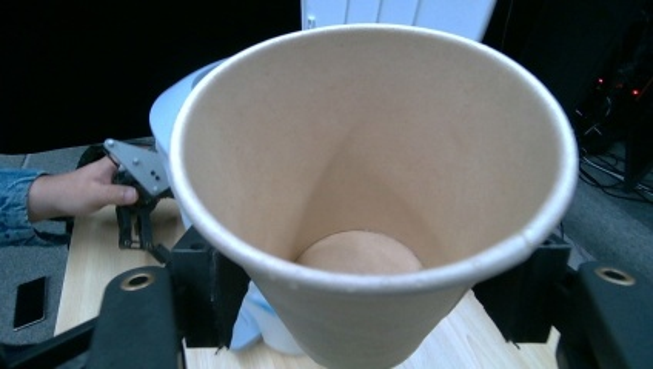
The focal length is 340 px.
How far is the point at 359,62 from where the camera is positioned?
0.299 feet

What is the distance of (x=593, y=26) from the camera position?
1.14m

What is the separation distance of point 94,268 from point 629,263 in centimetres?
168.4

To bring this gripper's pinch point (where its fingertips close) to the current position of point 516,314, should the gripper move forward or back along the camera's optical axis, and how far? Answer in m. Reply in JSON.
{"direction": "back", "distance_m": 0.040}

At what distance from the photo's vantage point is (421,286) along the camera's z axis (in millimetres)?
43

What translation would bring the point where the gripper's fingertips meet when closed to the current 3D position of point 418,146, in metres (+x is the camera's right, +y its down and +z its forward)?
(0.019, -0.018, -0.011)

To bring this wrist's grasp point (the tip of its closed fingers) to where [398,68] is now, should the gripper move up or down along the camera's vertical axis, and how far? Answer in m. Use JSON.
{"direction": "up", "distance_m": 0.038}

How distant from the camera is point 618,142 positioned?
5.503ft

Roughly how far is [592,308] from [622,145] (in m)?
2.32

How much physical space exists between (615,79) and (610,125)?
0.784 feet

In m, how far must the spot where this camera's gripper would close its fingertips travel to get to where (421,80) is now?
0.04

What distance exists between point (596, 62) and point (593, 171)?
0.72 m

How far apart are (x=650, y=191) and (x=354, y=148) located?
203.2 cm

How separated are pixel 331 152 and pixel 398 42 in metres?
0.04

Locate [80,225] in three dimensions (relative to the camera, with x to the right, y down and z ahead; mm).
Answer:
(-338, 57, 458)

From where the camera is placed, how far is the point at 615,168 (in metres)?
1.67

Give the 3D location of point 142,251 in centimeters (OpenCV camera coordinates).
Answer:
(-23.8, 8.7, 43.2)

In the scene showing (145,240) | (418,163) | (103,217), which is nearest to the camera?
(418,163)

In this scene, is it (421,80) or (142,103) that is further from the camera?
(142,103)

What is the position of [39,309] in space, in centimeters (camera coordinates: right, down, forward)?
(-97.1, 42.7, 112.7)

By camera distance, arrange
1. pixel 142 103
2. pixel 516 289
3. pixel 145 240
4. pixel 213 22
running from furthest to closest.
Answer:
pixel 142 103, pixel 213 22, pixel 145 240, pixel 516 289

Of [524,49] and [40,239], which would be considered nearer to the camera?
[40,239]

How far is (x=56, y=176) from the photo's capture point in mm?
378

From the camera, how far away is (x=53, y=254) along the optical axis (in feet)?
4.20

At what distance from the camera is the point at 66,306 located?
37.5 cm

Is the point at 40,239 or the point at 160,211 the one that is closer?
the point at 40,239

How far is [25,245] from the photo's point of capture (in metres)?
0.39
